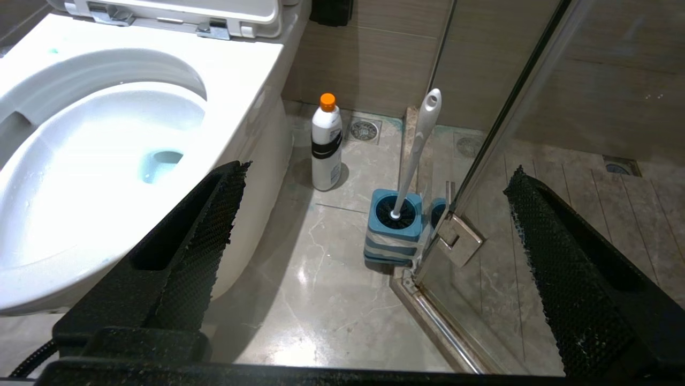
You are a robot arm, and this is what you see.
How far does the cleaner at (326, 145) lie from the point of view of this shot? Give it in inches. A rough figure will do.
29 in
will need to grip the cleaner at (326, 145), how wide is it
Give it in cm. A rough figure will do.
7 cm
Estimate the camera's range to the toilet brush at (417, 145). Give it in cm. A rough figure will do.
50 cm
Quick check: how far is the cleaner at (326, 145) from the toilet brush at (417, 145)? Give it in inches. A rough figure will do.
11 in
